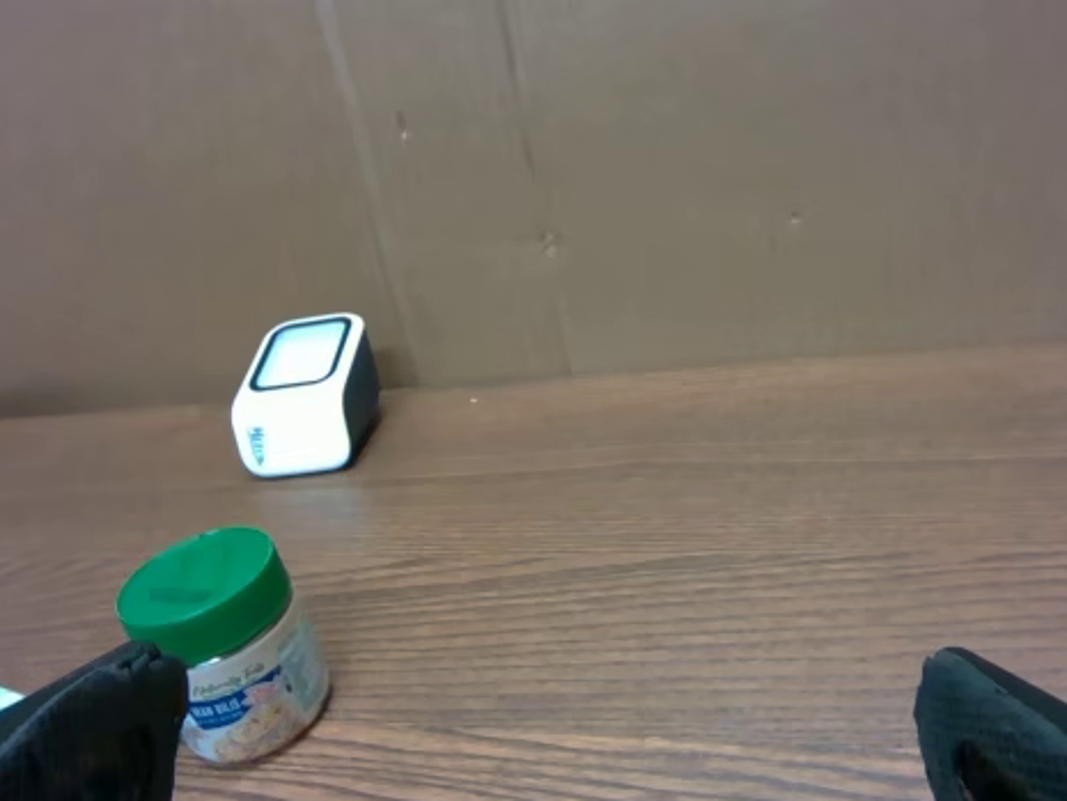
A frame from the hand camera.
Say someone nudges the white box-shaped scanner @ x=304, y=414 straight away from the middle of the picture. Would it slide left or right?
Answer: left
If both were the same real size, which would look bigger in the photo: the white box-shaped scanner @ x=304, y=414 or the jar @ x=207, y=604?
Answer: the jar
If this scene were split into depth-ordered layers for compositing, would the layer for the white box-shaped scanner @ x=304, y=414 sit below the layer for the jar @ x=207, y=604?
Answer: yes
